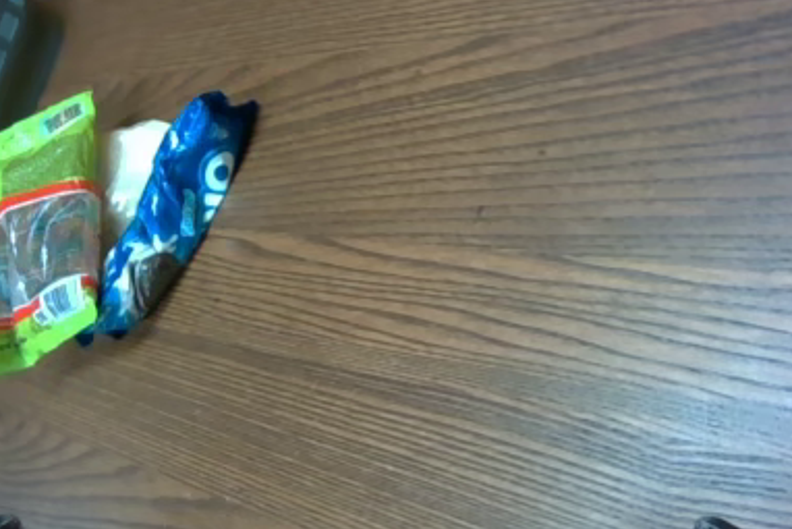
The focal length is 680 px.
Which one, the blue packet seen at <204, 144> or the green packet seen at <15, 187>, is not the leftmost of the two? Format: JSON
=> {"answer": "the blue packet"}
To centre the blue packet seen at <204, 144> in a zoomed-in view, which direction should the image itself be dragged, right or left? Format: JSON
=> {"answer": "right"}
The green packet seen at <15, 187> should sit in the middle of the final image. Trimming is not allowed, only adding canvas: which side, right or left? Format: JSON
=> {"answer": "left"}
